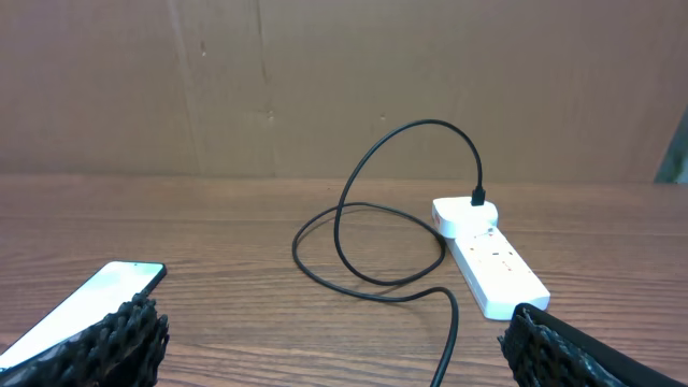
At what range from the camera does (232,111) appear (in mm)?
606

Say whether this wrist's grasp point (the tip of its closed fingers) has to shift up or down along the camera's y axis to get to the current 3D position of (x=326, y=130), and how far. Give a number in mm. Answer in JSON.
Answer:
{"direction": "up", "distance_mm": 141}

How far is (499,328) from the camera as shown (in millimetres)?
319

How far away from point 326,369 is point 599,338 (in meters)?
0.242

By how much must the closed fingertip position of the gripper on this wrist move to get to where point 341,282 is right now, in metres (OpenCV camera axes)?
(0.001, 0.064, 0.287)

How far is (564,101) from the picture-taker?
0.547m

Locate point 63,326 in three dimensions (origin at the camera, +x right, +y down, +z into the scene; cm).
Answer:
(-25.8, 12.5, 32.2)

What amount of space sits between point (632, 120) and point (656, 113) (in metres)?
0.033

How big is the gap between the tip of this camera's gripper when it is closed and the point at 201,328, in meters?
0.283

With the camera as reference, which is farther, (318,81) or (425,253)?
(318,81)

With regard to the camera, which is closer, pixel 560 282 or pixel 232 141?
pixel 560 282

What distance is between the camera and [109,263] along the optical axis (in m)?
0.405

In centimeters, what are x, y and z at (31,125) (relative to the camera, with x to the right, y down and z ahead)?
(-59.0, -12.7, 65.9)

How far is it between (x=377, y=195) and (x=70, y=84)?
578mm

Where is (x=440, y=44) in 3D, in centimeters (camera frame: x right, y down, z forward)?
(15.1, -22.4, 52.9)

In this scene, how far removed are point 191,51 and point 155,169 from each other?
0.243m

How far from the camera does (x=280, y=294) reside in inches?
14.46

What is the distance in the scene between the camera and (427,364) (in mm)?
286

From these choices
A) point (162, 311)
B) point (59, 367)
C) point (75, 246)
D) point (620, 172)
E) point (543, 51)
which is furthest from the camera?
point (620, 172)

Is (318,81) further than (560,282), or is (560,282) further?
(318,81)

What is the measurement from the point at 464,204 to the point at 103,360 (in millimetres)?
395

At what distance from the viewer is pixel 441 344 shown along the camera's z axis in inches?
12.00

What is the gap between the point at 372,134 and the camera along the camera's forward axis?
60.1 centimetres

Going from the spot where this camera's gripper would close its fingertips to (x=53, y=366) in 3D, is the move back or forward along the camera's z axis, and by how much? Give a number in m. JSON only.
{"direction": "back", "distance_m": 0.035}

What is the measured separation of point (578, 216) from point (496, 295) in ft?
0.875

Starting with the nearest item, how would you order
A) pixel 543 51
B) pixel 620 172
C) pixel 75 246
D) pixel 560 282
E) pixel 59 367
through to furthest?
pixel 59 367, pixel 560 282, pixel 75 246, pixel 543 51, pixel 620 172

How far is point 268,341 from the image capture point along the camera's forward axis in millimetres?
312
